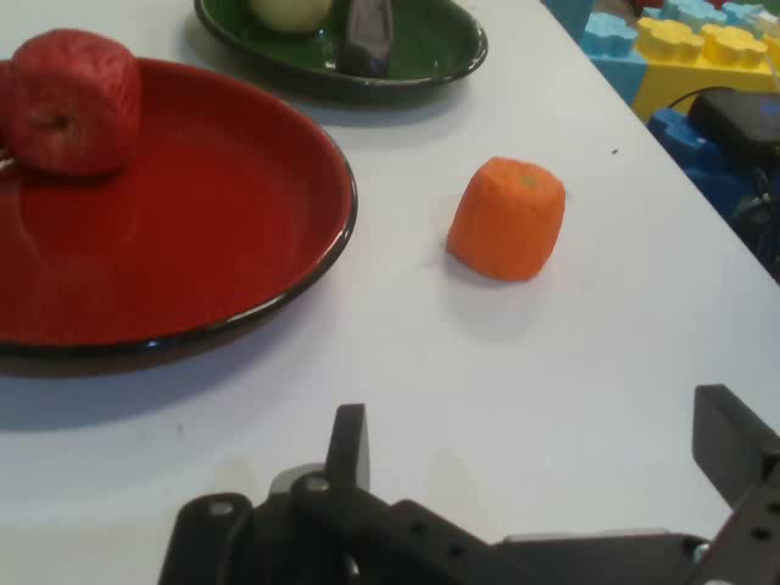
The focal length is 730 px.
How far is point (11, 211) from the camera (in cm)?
36.9
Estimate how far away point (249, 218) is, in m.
0.398
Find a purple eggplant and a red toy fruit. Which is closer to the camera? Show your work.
Purple eggplant: at (365, 35), depth ≈ 52.5 cm
Red toy fruit: at (68, 100), depth ≈ 37.0 cm
Comparison: 37.0 < 52.5
Answer: red toy fruit
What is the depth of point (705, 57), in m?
1.445
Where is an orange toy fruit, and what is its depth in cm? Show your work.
Location: (507, 219)
Opposite edges: (486, 277), (531, 163)
Size in pixels = √((531 - 486)² + (277 - 163)²) = 123 px
Real size ≈ 6.8 cm
Depth = focal length × real size / size in pixels = 730 × 6.8 / 123 = 40.4 cm
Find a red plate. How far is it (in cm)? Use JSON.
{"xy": [183, 232], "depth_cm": 38.2}
